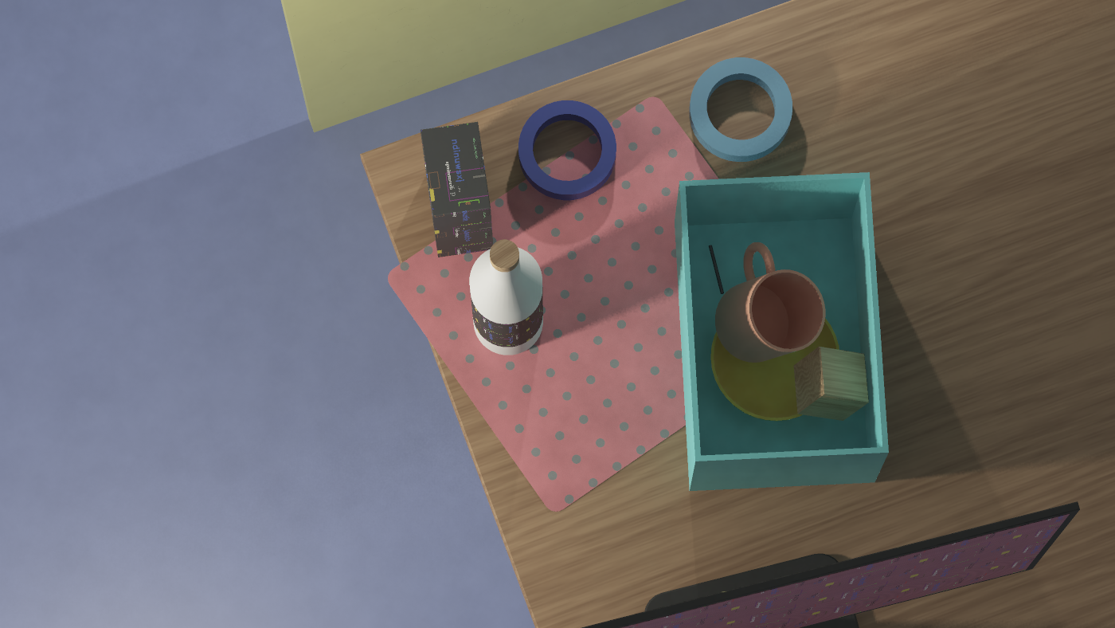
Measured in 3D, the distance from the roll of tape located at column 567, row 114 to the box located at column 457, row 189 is 0.23m.
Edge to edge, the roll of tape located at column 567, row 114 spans 0.11m.
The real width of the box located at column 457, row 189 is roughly 0.06m.
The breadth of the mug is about 0.11m.
